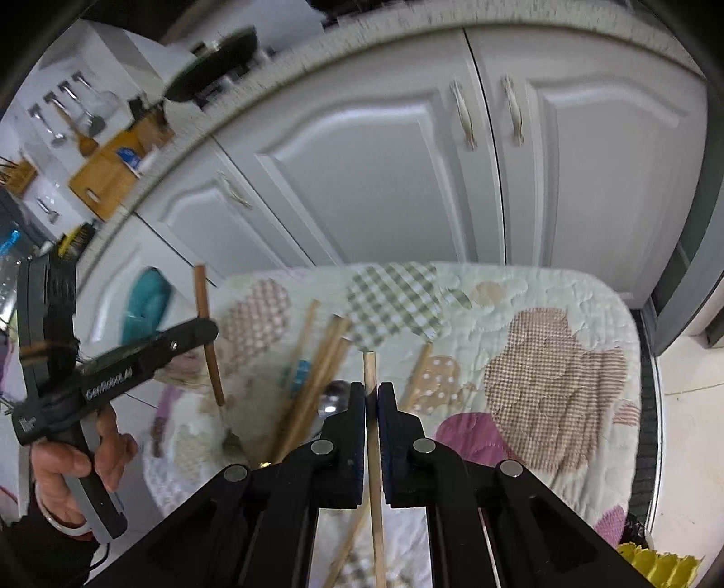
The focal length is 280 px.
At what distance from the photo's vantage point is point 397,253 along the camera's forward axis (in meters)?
0.58

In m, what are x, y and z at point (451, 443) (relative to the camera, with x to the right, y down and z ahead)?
(0.062, 0.088, 0.182)

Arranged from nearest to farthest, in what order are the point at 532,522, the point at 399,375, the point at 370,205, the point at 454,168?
the point at 532,522 < the point at 399,375 < the point at 454,168 < the point at 370,205

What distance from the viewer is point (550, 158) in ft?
0.97

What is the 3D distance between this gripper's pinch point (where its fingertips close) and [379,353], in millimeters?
117

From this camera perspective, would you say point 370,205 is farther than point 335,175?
Yes

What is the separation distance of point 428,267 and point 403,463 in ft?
0.74

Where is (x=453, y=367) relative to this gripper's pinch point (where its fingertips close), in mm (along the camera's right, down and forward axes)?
(68, 0, 82)

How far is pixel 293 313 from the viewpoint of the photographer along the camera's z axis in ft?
1.04

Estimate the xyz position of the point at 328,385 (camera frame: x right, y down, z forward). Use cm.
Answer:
(-3.1, 5.4, 22.9)

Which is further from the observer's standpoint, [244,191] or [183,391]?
[244,191]

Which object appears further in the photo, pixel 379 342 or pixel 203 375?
pixel 203 375

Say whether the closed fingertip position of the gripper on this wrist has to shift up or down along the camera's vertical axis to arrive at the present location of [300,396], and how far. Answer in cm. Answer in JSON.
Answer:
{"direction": "down", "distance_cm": 3.5}

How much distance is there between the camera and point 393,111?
1.009 feet

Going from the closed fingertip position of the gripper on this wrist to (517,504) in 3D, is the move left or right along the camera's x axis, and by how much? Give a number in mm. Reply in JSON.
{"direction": "right", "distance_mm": 35}

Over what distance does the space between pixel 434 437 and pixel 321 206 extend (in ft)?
1.49

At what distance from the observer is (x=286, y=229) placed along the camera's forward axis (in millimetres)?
576

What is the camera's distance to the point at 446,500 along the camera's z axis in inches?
2.12

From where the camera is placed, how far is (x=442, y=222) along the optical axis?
47.5 centimetres

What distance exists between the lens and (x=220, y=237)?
2.071ft

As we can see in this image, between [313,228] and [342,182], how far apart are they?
147 mm

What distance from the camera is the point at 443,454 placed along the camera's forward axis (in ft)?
0.23

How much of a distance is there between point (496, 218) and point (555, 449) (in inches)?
16.03

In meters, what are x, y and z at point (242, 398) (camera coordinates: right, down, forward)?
(-0.137, 0.086, 0.284)

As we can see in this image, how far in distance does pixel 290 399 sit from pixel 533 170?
1.503 feet

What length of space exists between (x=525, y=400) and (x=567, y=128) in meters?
0.38

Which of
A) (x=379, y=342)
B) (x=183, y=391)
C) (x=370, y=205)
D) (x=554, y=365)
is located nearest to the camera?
(x=554, y=365)
